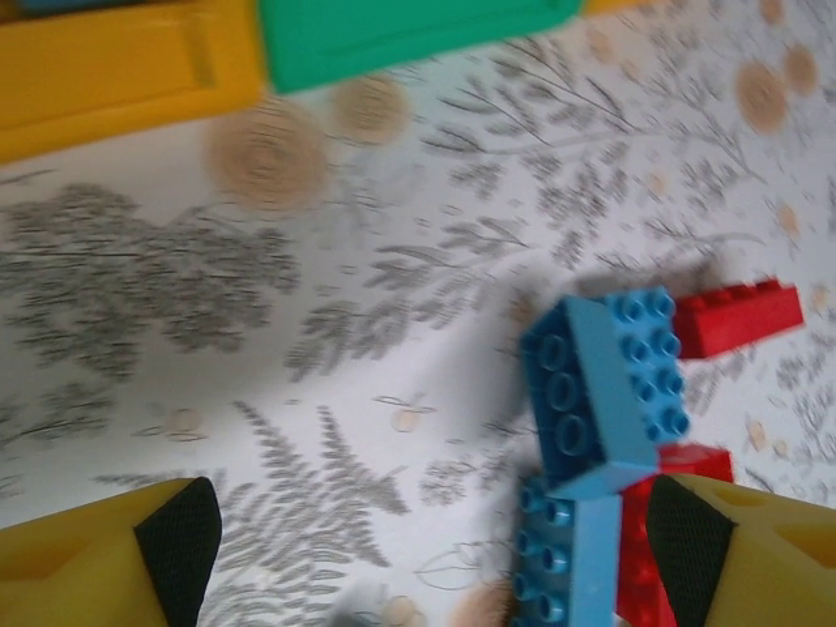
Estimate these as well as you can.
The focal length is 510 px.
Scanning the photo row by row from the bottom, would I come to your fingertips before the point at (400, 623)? Nope.
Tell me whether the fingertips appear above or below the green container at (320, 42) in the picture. In the picture, the fingertips are below the green container at (320, 42).
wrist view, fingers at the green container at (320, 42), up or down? The answer is up.
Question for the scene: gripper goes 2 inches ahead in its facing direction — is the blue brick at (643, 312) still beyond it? Yep
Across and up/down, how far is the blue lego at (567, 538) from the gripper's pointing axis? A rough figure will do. Shift 2 inches to the right and 3 inches down.
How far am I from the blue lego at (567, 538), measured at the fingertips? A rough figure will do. About 4 inches straight-line.
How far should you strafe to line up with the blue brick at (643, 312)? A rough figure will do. That's 3 inches to the right.
